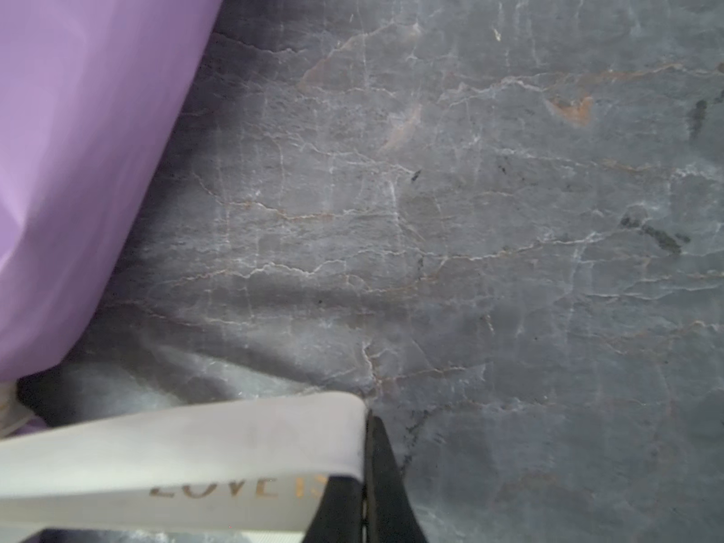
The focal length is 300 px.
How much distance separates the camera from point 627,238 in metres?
0.129

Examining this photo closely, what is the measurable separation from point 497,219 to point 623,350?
2.77 inches

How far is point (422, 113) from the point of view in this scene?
0.137 m

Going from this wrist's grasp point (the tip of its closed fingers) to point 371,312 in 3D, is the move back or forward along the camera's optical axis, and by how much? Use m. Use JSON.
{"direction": "forward", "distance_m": 0.033}

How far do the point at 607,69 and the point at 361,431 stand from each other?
0.177 m

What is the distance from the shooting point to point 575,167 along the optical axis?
0.132m

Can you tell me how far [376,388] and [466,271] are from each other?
0.059 metres

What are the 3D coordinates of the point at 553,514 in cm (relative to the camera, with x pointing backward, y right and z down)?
(-11.9, 7.3, 8.7)

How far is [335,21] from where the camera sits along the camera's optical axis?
14.2 cm

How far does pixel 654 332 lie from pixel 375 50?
16.6 cm

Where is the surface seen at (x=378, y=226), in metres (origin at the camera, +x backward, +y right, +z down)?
(-0.132, 0.008, -0.018)

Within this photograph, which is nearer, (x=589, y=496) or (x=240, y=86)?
(x=589, y=496)

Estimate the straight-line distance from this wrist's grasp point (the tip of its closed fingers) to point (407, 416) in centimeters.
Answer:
3.5

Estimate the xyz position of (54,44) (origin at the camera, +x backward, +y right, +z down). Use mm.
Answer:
(-76, -78, -54)

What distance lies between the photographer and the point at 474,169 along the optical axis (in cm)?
13.3

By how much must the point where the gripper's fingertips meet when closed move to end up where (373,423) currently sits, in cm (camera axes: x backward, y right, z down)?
(0.7, 0.4, -0.6)

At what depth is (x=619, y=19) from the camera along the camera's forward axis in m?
0.138

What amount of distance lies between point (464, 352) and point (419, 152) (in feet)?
0.273

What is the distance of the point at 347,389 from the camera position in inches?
4.97

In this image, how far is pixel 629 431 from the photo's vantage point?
12.1cm

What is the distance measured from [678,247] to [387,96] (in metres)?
0.139

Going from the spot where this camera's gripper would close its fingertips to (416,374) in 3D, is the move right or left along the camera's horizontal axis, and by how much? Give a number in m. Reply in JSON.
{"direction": "right", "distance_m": 0.023}

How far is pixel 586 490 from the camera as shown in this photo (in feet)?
0.393
